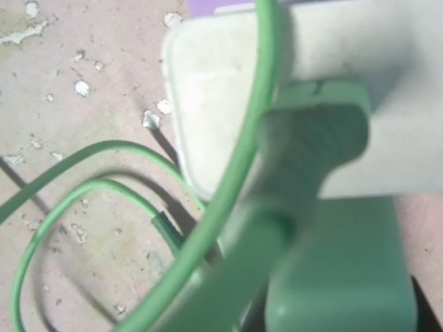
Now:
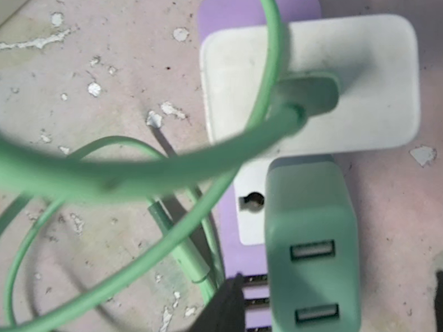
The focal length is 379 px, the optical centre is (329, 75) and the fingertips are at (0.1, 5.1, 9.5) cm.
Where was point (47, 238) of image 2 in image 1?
[50, 249]
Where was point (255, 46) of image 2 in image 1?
[242, 43]
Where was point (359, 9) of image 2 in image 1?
out of view
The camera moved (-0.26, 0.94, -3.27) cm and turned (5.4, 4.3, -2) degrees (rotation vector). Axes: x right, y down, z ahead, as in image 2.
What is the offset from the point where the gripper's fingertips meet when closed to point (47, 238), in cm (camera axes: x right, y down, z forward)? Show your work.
Match in image 1: (50, 249)
Lens distortion: small
Without the rotation = (50, 249) rotated by (-5.4, -4.3, 2) degrees = (-20, 296)
Parallax in x = -20 − 47 = -67 px
Pixels from centre = -20 − 329 = -349 px
Depth = (focal length × move right − pixels from centre × move ahead) / parallax = (379 × (-0.26) − (-349) × (-3.27)) / (-67) = (-98.54 − 1141.23) / (-67) = -1239.77 / (-67) = 18.5 cm
Right of the camera ≈ -13.9 cm
Down from the camera ≈ 7.4 cm
From the fingertips = (right, down, depth) − fingertips = (-13.9, 7.4, 18.5) − (0.1, 5.1, 9.5) = (-14.0, 2.3, 9.0) cm
Would the fingertips close on that exact spot? no
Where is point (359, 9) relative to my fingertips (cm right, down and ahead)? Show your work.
Match in image 1: out of view, so can't triangulate
Estimated depth ≈ 18.1 cm
Right of the camera ≈ 1.4 cm
Down from the camera ≈ -2.9 cm
From the fingertips = (right, down, depth) − fingertips = (1.4, -2.9, 18.1) − (0.1, 5.1, 9.5) = (1.3, -8.0, 8.6) cm
Would the fingertips close on that exact spot? no
